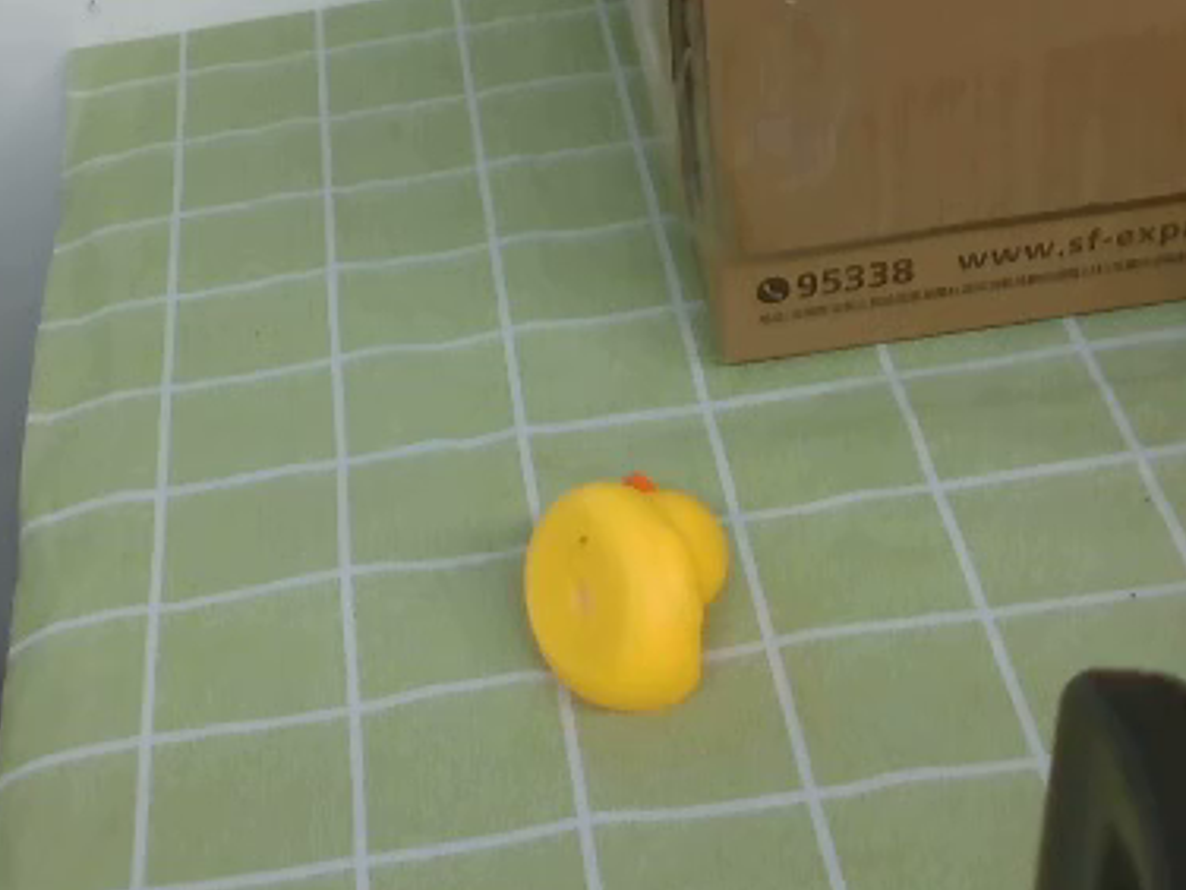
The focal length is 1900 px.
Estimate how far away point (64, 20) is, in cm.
65.3
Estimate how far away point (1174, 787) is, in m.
0.09
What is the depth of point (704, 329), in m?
0.51
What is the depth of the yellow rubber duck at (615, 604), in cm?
42.4
